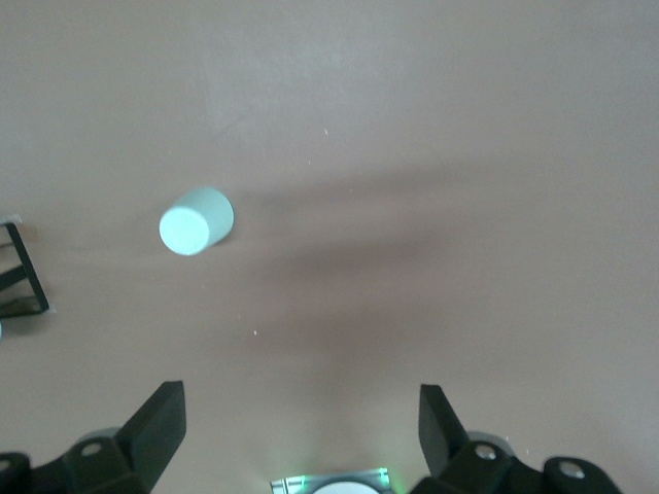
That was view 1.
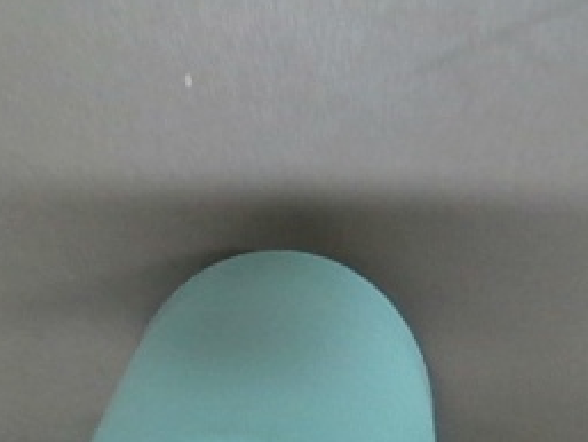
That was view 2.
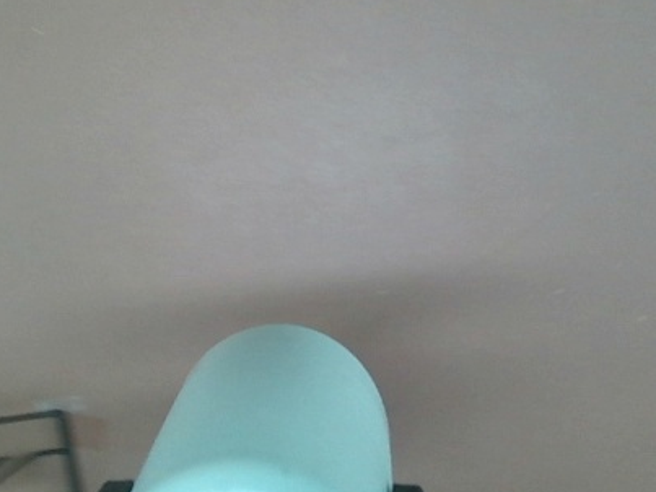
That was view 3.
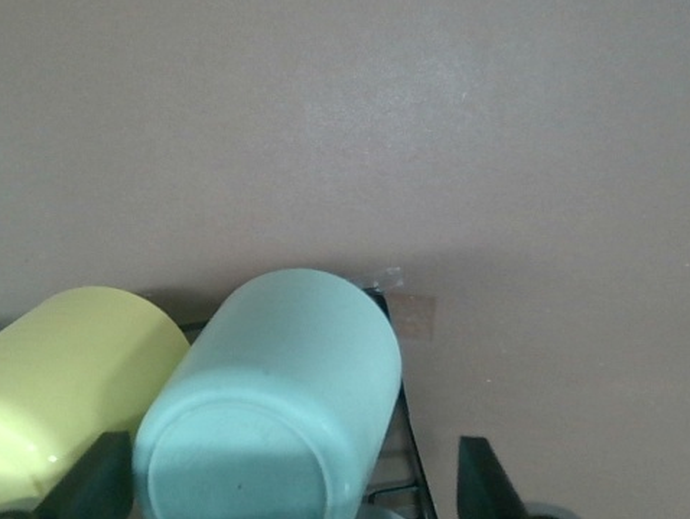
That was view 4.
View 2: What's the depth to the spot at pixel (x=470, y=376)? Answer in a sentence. It's about 20.3 cm away.
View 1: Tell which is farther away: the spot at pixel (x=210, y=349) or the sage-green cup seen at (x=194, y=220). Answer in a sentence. The spot at pixel (x=210, y=349) is farther.
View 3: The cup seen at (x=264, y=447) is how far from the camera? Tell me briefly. Estimated at 12.5 cm.
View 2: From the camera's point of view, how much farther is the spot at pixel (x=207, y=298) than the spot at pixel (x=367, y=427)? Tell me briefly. By about 4.6 cm.
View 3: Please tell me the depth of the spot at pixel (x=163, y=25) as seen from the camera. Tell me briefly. Estimated at 41.5 cm.
